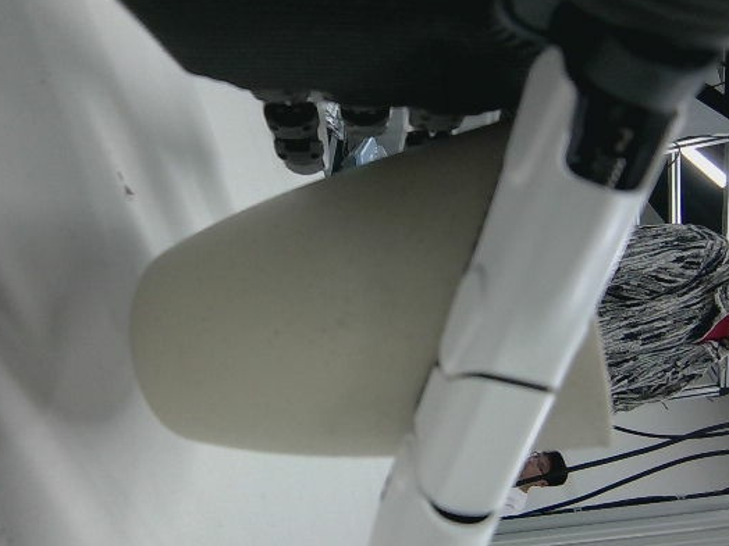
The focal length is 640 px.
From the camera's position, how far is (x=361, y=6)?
0.081m

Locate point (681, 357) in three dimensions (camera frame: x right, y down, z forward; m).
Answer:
(0.749, 0.201, 1.526)

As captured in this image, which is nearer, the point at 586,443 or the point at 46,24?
the point at 586,443

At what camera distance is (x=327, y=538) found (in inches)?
14.56

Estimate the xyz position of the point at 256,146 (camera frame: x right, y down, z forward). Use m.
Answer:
(-0.061, -0.072, 0.366)

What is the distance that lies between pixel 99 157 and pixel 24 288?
6.0 centimetres

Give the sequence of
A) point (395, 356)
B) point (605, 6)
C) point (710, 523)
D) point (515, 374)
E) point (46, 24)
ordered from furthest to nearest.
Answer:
point (710, 523), point (46, 24), point (395, 356), point (515, 374), point (605, 6)

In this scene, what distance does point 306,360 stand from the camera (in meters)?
0.121

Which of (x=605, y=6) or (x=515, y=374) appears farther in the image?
(x=515, y=374)

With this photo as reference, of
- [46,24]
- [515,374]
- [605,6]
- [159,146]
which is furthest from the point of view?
[159,146]

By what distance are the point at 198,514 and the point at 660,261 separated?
54.40 inches

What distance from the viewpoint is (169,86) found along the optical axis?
262mm

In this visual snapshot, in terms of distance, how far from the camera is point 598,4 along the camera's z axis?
0.068 metres

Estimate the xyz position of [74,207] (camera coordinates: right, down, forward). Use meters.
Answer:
(-0.083, -0.019, 0.184)

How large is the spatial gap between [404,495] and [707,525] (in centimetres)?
71.1

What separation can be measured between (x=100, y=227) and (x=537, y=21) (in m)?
0.157

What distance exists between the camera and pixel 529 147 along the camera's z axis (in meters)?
0.080

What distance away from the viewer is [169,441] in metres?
0.213

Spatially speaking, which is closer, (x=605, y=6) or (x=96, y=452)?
(x=605, y=6)

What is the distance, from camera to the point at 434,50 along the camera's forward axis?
0.089m

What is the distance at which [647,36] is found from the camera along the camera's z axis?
7.0 cm

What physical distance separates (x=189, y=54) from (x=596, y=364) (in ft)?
0.274

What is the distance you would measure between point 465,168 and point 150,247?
144mm
